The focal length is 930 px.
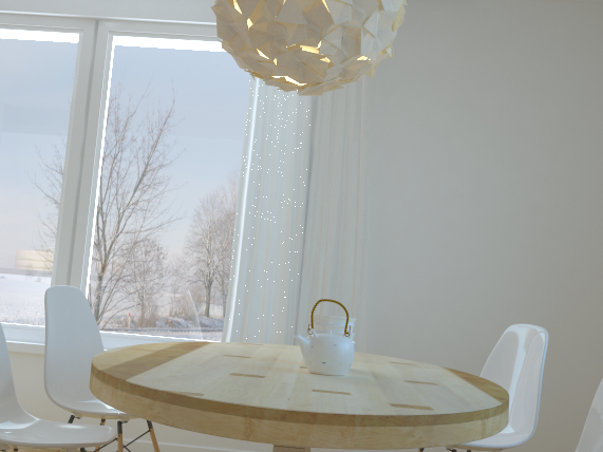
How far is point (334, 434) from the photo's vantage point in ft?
6.07

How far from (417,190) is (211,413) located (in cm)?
354

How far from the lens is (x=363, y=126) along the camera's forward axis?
523cm

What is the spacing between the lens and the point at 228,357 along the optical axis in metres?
3.03

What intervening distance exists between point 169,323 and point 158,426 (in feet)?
1.83

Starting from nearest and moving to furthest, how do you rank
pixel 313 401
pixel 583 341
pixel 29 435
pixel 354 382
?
pixel 313 401, pixel 354 382, pixel 29 435, pixel 583 341

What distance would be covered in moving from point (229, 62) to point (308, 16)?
2746 mm

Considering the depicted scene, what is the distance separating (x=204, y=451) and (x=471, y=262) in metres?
1.79

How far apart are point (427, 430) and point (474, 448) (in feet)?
5.10

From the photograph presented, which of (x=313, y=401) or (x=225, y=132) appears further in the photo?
(x=225, y=132)

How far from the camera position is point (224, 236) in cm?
537

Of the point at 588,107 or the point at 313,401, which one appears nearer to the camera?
the point at 313,401

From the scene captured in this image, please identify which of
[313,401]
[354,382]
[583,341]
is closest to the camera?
[313,401]

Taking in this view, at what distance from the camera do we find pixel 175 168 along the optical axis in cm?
541

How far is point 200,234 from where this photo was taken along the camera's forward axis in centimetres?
537

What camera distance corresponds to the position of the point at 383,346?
5.22 m

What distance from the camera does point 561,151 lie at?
17.3 feet

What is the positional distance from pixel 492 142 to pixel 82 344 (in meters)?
2.66

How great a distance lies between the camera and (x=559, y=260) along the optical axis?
17.2 ft

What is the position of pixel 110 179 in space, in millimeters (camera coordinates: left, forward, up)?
(1117, 5410, 273)

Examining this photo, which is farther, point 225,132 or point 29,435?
point 225,132

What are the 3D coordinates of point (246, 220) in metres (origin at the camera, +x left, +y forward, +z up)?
(0.31, 5.20, 0.03)

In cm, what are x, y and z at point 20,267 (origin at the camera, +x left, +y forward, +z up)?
(163, 538, -24)
